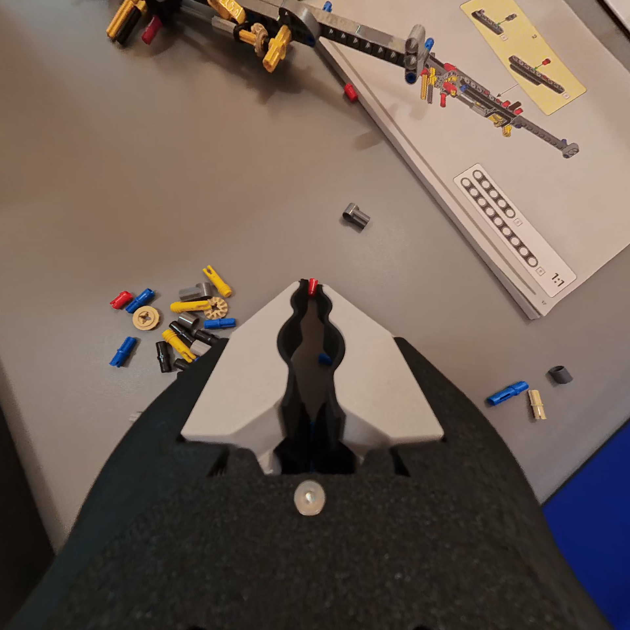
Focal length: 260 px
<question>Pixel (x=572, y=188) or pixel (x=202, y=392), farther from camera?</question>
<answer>Pixel (x=572, y=188), I'd say.</answer>
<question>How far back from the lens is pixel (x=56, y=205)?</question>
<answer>Roughly 5.8 inches from the viewpoint.</answer>
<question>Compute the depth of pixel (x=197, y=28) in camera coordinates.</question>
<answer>Maybe 7.0 inches.</answer>
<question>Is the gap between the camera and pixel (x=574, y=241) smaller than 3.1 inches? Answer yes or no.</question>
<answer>no</answer>
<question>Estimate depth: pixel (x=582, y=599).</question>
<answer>Roughly 1.6 inches.</answer>
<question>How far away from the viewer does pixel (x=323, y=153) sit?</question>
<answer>Somewhere near 6.7 inches.</answer>
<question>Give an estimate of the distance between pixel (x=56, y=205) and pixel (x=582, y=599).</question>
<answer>I'd say 9.4 inches.</answer>
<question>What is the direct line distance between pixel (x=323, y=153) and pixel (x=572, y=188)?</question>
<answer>Around 6.7 inches, point to point.</answer>
